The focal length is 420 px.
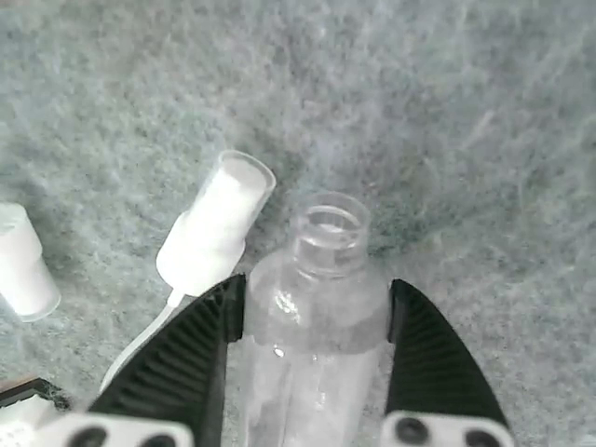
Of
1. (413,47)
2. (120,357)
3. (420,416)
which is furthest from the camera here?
(120,357)

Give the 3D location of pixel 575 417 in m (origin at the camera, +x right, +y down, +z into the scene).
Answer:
(0.102, 0.074, 0.159)

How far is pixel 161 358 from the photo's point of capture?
94mm

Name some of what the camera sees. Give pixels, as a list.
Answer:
- held bottle [320,250]

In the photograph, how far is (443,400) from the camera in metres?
0.08

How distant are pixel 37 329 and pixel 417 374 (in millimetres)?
160

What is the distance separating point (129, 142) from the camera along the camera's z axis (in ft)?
0.42

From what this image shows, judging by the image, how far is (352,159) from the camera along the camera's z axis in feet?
0.40

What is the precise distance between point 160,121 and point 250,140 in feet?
0.09

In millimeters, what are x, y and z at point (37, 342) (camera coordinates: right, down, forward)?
(-114, 50, 179)

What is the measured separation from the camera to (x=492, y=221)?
125 millimetres

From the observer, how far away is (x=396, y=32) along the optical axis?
0.341ft

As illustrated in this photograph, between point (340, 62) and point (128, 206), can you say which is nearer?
point (340, 62)

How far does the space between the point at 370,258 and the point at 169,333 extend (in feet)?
0.21

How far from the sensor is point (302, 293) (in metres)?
0.12

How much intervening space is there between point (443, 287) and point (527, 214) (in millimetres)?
34

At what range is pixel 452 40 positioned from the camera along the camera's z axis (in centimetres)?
10.3

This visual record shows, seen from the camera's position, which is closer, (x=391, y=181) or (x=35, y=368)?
(x=391, y=181)
